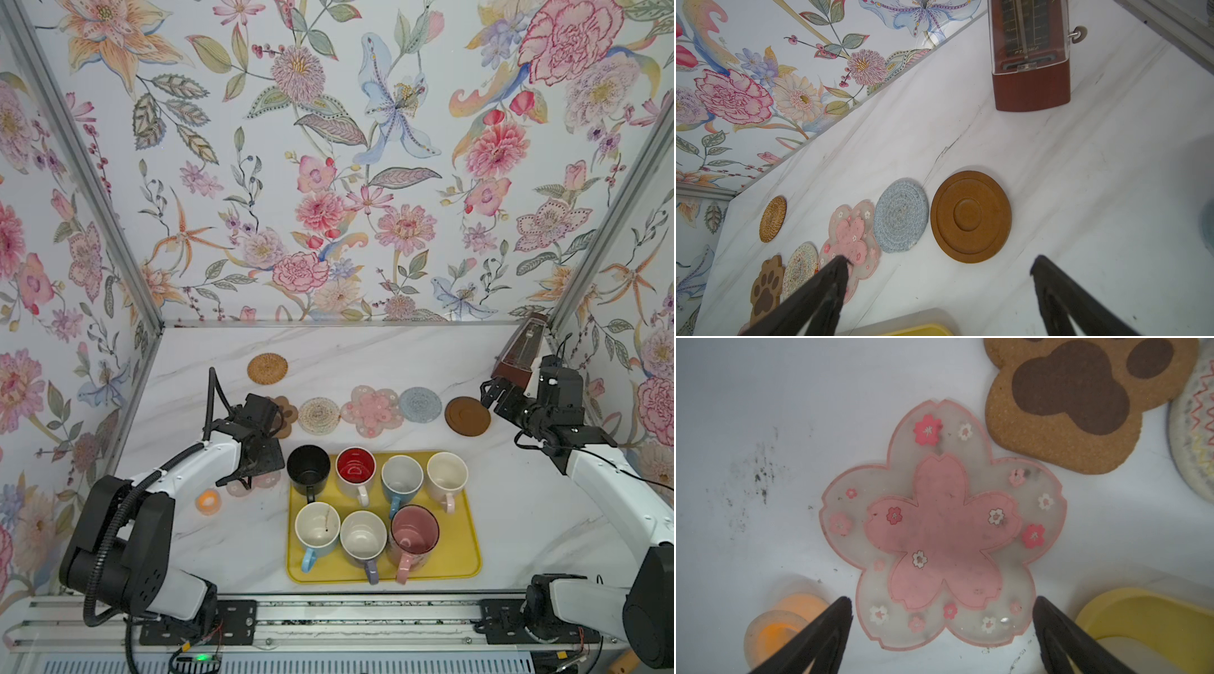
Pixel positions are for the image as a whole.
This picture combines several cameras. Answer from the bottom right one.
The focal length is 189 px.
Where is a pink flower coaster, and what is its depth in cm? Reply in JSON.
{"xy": [941, 526], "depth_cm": 12.4}
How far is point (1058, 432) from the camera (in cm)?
11.2
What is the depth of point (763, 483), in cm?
12.6
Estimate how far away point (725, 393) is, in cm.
12.0
